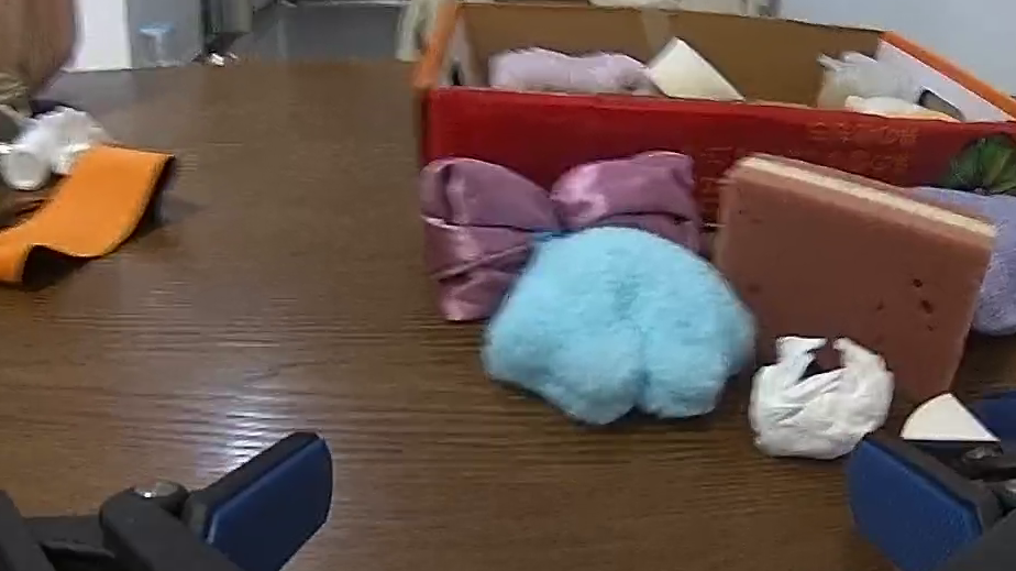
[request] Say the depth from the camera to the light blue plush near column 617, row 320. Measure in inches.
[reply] About 11 inches
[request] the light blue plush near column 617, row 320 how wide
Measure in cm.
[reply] About 8 centimetres
